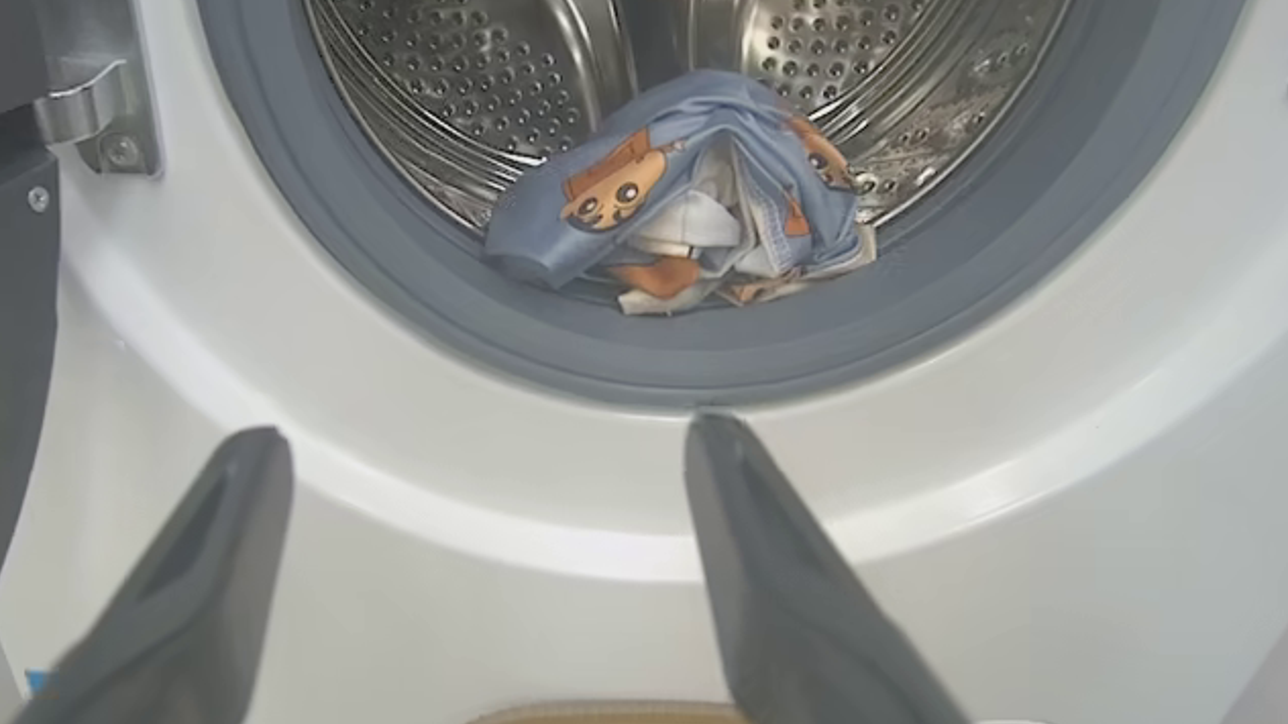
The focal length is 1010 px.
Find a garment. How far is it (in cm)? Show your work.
Pixel: (691, 207)
Opposite edges: (504, 271), (832, 148)
Size in pixels = sqrt((832 - 504)^2 + (271 - 148)^2) = 350 px
Real size ≈ 14.6 cm
Distance = focal length * real size / size in pixels = 1010 * 14.6 / 350 = 42.1 cm
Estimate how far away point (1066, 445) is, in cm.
39.8
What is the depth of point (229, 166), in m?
0.357
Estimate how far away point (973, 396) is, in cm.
40.0
